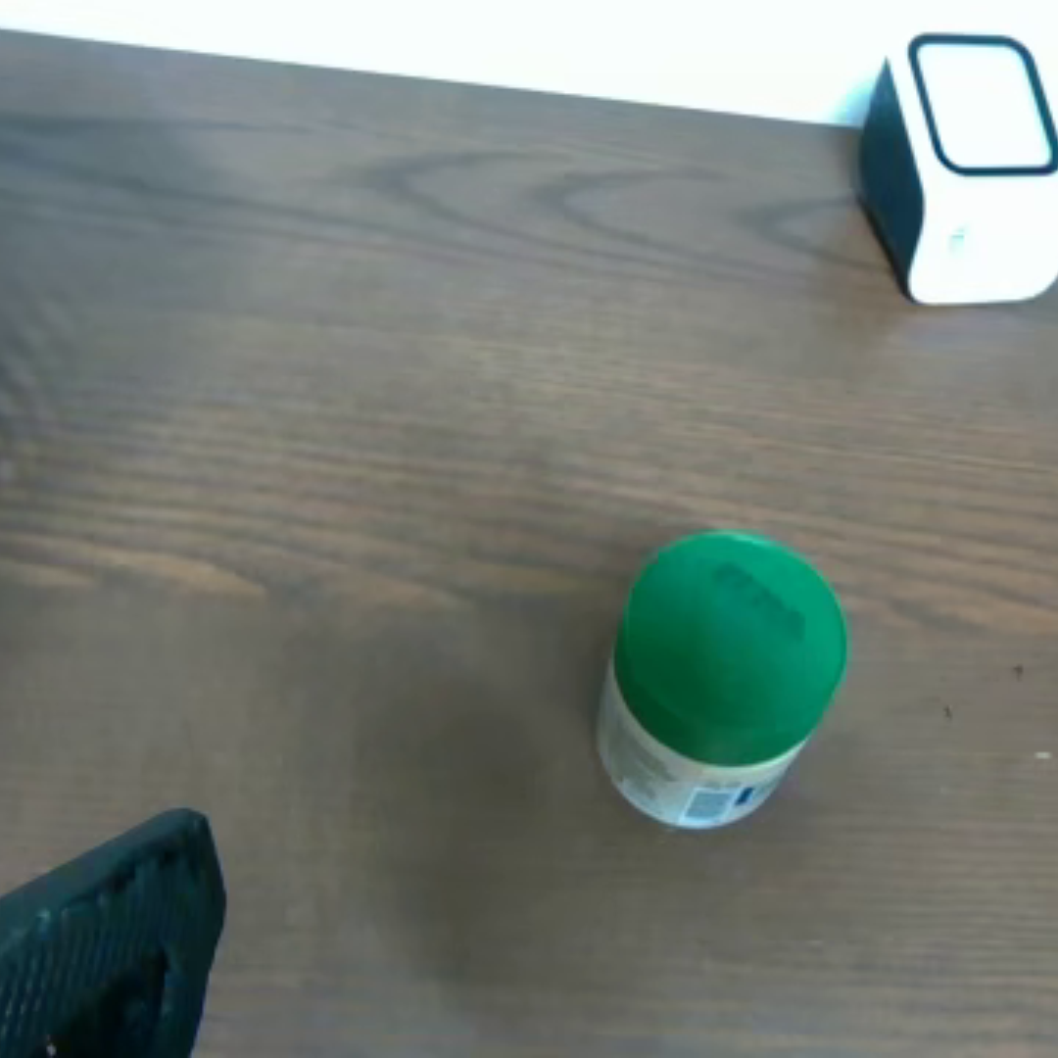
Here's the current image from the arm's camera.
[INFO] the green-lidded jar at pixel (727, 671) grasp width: 60 millimetres
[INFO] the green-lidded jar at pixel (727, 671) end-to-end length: 99 millimetres
